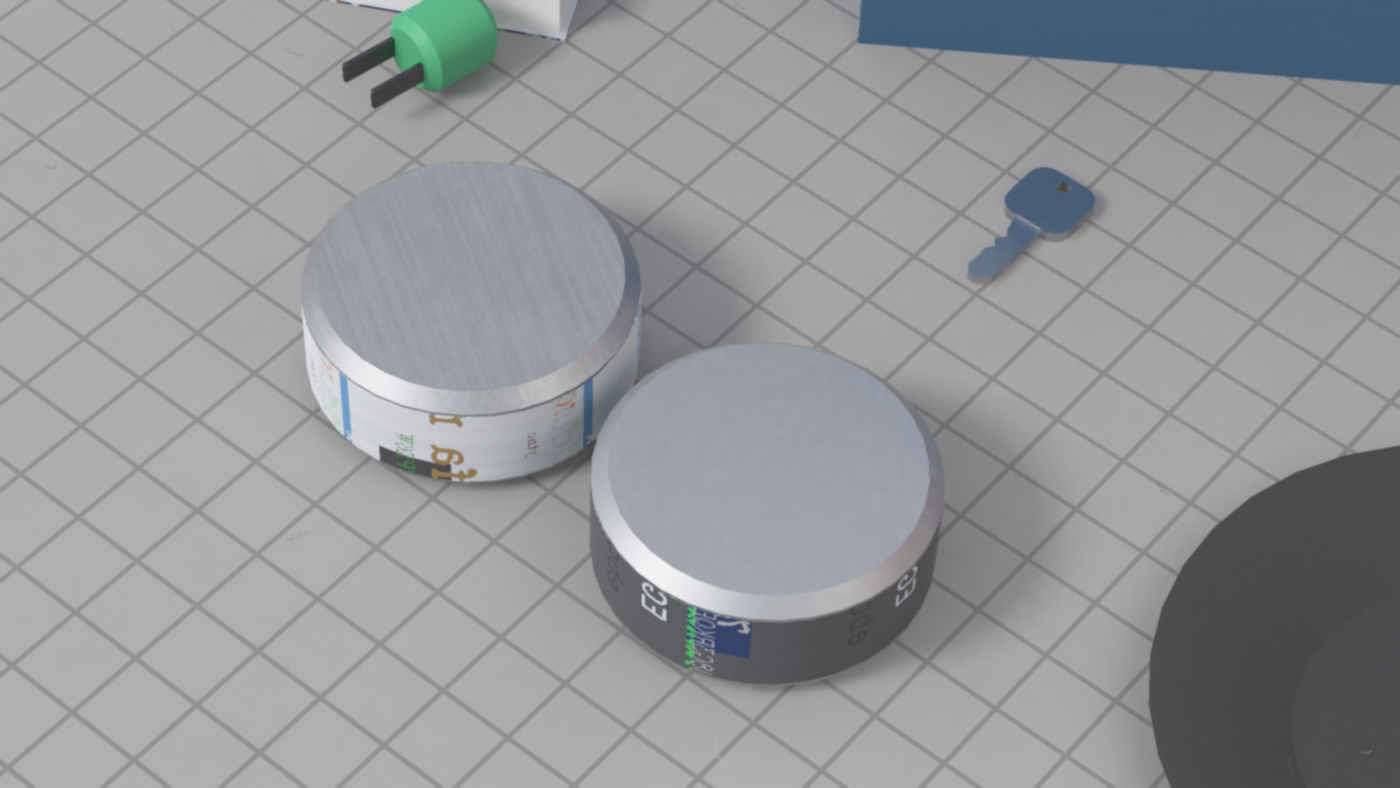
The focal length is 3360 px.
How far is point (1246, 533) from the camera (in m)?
0.82
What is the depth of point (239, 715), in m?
0.79
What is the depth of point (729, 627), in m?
0.78
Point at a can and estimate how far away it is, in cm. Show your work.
Position in the image: (471, 321)
Opposite edges: (303, 322), (640, 322)
Span in pixels = 640 - 303 = 337 px
Real span ~ 8.3 cm
Distance = focal length * real span / span in pixels = 3360 * 8.3 / 337 = 82.8 cm
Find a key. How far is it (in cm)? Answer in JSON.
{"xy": [1034, 219], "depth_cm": 89.9}
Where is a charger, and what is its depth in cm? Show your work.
Position in the image: (430, 47)
Opposite edges: (399, 13), (441, 89)
Span in pixels = sqrt((441 - 399)**2 + (89 - 13)**2) = 87 px
Real span ~ 2.4 cm
Distance = focal length * real span / span in pixels = 3360 * 2.4 / 87 = 92.7 cm
